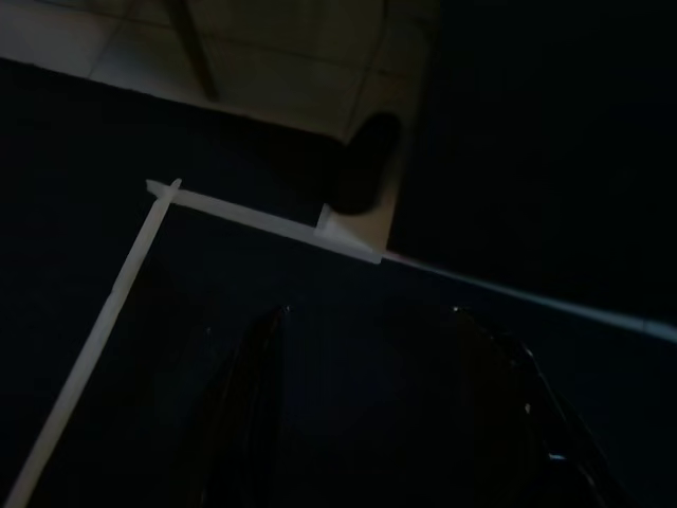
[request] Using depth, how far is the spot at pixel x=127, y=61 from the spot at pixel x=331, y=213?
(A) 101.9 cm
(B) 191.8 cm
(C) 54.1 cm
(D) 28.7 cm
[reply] (C) 54.1 cm
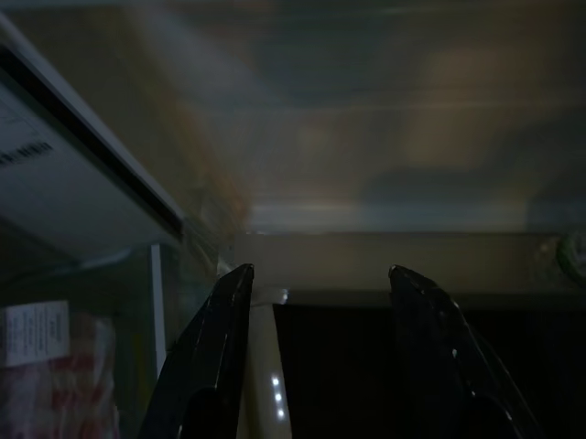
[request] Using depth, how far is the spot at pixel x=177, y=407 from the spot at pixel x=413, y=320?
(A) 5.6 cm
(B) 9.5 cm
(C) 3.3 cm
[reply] (A) 5.6 cm
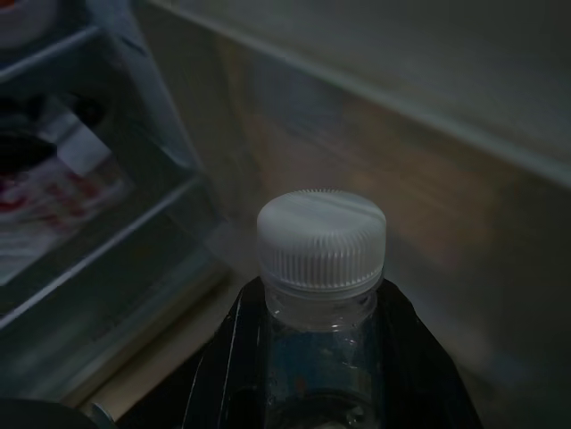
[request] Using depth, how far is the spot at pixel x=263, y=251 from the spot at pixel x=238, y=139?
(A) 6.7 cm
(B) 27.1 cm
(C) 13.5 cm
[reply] (B) 27.1 cm
